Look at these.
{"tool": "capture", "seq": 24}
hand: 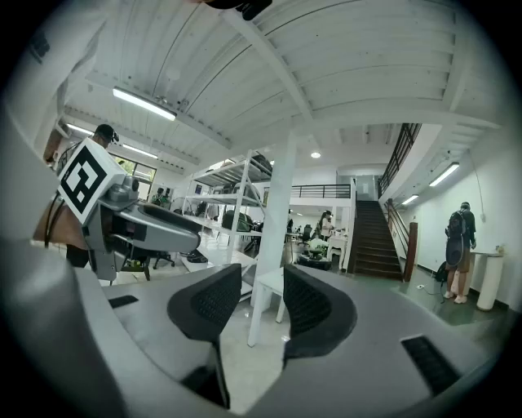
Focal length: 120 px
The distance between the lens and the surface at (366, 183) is 6.24 meters.
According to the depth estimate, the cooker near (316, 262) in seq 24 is 0.74 meters from the camera.
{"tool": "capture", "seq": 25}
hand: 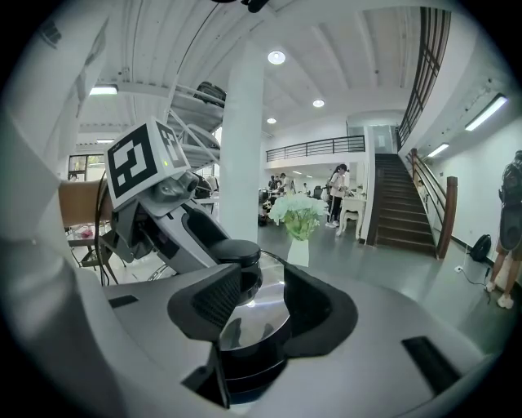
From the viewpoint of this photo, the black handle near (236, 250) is 0.15 meters away.
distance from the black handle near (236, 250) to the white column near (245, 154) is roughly 0.86 meters
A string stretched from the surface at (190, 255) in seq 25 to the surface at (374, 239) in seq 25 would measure 2.56 meters.
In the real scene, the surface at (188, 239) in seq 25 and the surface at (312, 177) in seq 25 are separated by 7.36 meters, point to point.
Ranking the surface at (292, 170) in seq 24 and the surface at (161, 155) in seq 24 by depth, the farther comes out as the surface at (161, 155) in seq 24.
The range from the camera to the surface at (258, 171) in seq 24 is 1.69 meters.
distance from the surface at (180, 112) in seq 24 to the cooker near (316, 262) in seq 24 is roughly 3.11 meters
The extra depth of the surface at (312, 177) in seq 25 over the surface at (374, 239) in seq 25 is 5.03 meters.
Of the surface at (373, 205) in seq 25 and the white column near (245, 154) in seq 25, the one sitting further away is the surface at (373, 205) in seq 25.
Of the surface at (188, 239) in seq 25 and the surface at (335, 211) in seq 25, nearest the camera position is the surface at (188, 239) in seq 25.
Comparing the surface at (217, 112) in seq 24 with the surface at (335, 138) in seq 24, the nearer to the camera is the surface at (217, 112) in seq 24.
